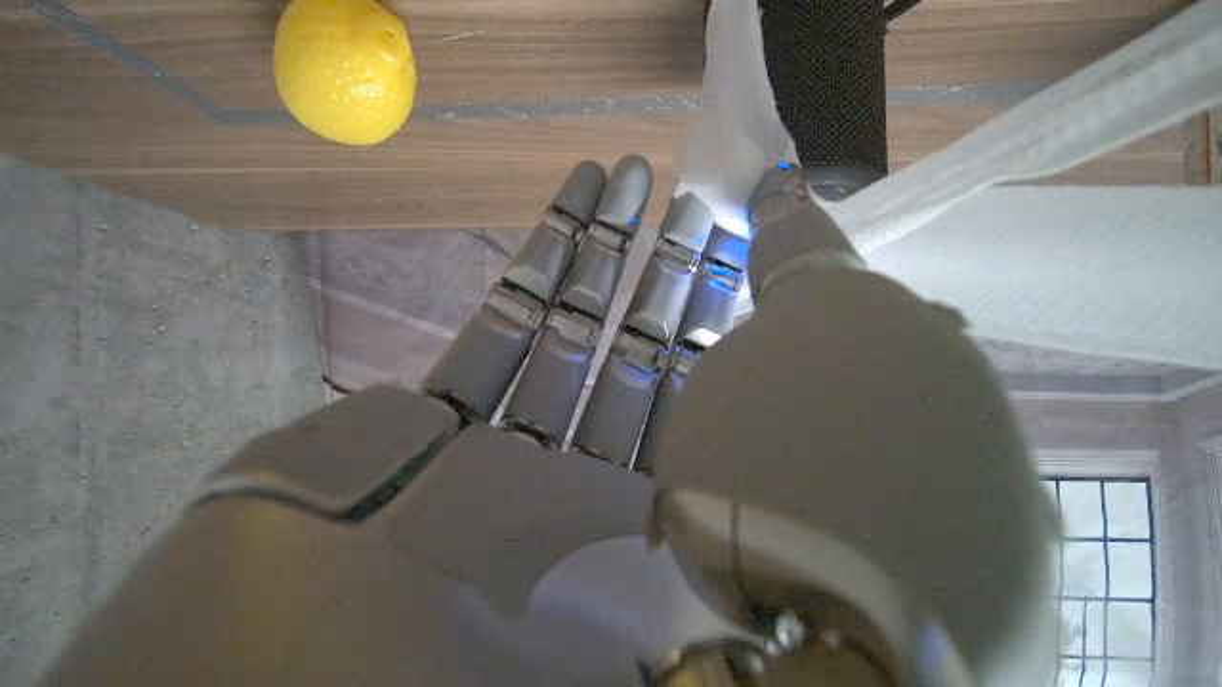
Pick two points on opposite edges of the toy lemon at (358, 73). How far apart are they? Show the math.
True span ≈ 6.3 cm
Opposite edges: (273, 73), (415, 73)
Apparent span = 415 − 273 = 142 px
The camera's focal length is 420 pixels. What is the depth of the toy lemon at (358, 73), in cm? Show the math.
Depth = focal length × true span ÷ apparent span = 420 × 6.3 ÷ 142 = 18.6 cm
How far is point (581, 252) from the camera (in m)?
0.117
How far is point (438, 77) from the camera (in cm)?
25.7
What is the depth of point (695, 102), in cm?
28.7
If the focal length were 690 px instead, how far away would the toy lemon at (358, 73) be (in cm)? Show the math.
Depth = focal length × true span ÷ apparent span = 690 × 6.3 ÷ 142 = 30.6 cm
